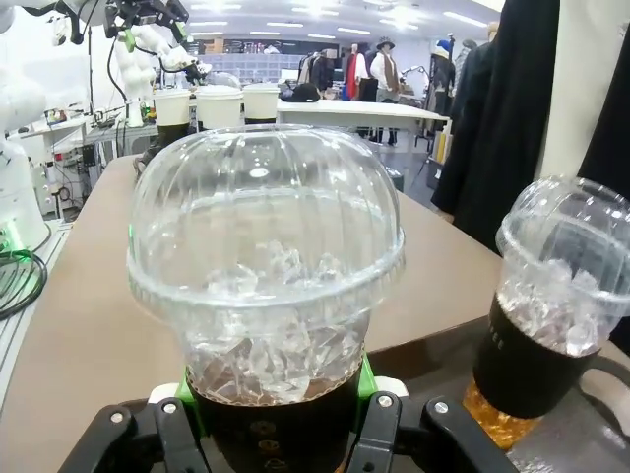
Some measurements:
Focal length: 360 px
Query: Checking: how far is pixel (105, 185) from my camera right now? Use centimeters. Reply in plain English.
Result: From the viewpoint of this photo, pixel (105, 185) is 64.8cm away.
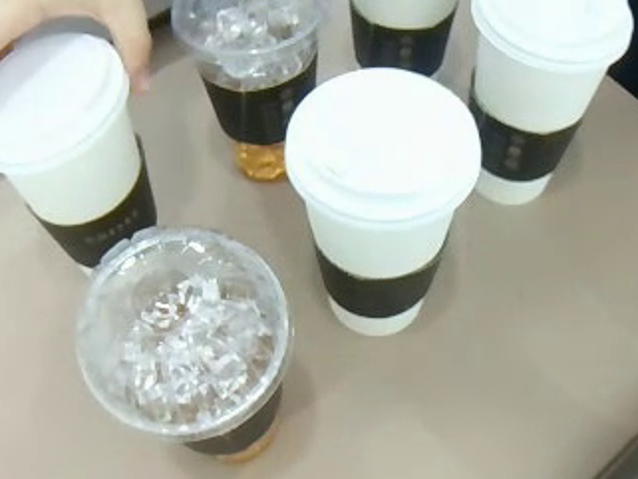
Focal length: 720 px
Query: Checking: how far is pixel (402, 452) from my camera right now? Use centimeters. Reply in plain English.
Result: From the viewpoint of this photo, pixel (402, 452) is 40.9cm away.
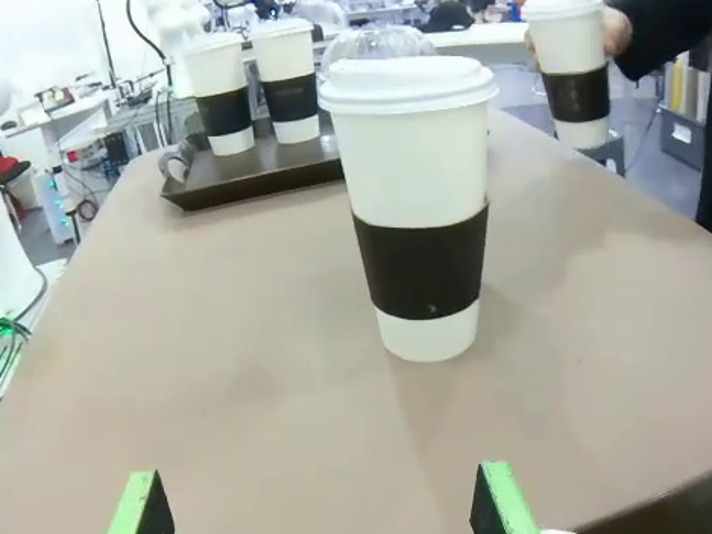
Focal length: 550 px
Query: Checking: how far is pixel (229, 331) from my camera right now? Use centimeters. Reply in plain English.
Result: From the viewpoint of this photo, pixel (229, 331) is 38.0cm away.
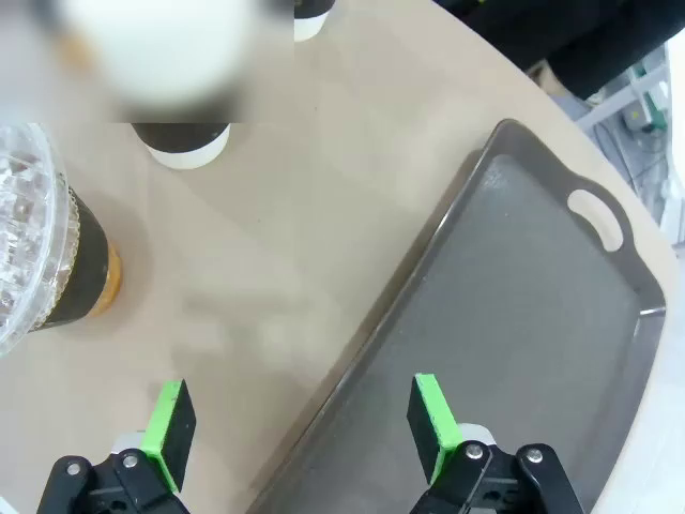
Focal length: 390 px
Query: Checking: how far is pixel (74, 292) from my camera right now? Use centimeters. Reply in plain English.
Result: From the viewpoint of this photo, pixel (74, 292) is 14.0cm away.
